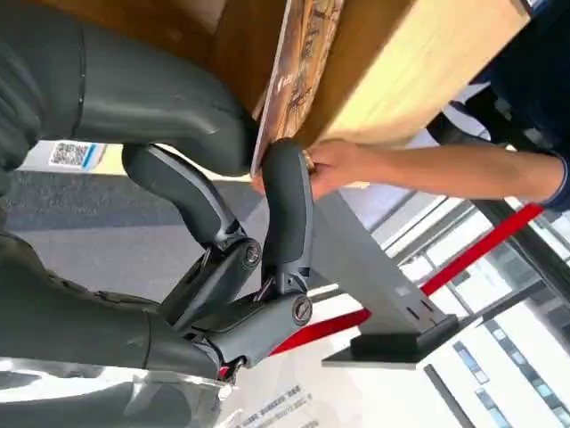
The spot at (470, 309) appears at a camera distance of 3.5 metres.
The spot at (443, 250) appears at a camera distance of 4.2 metres.
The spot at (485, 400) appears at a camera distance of 3.4 metres.
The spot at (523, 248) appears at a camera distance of 2.9 metres.
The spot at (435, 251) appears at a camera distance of 4.2 metres.
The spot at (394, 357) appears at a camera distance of 1.0 metres.
